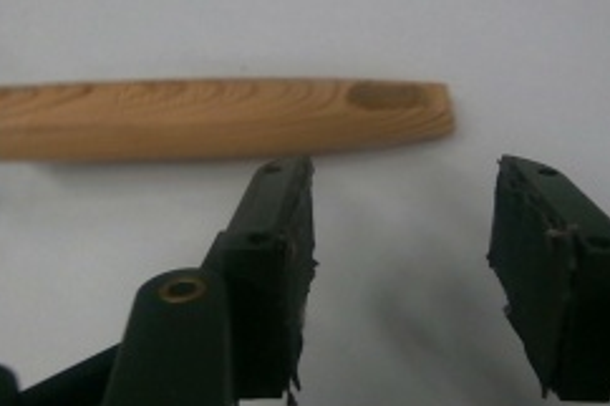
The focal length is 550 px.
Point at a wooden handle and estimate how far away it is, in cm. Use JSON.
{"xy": [273, 117], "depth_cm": 13.9}
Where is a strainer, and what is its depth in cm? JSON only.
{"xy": [195, 119], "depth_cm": 13.7}
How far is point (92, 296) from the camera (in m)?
0.14
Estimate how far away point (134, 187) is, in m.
0.15
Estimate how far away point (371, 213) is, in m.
0.15
